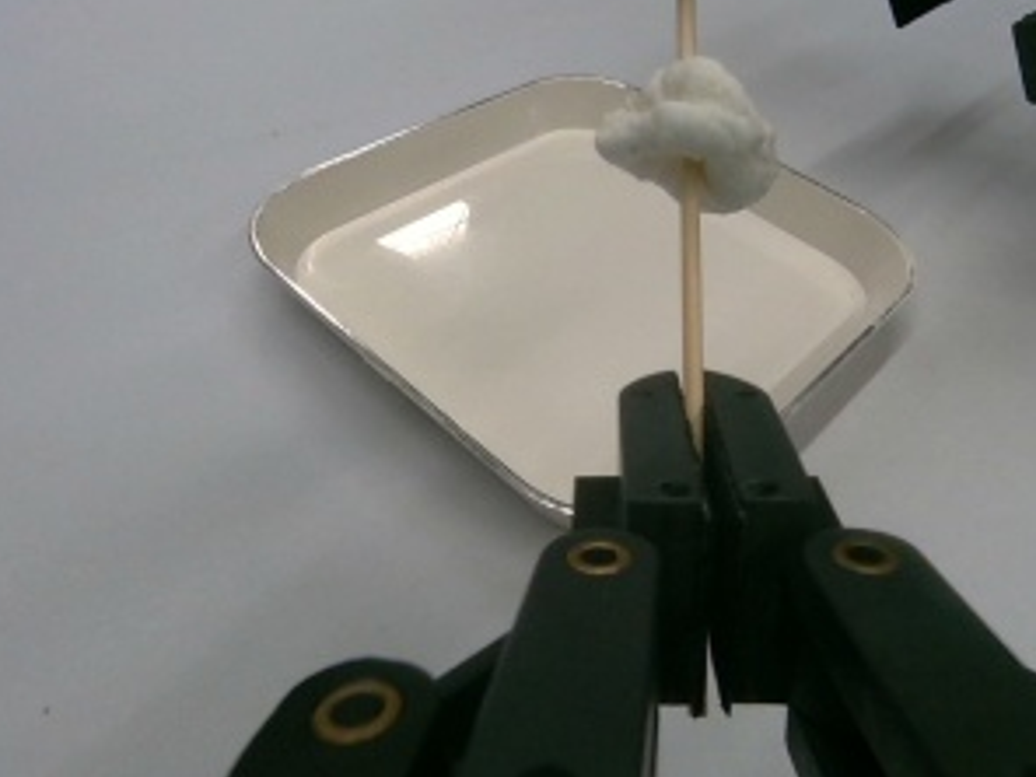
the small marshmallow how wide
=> Around 2.6 cm, I'd say.
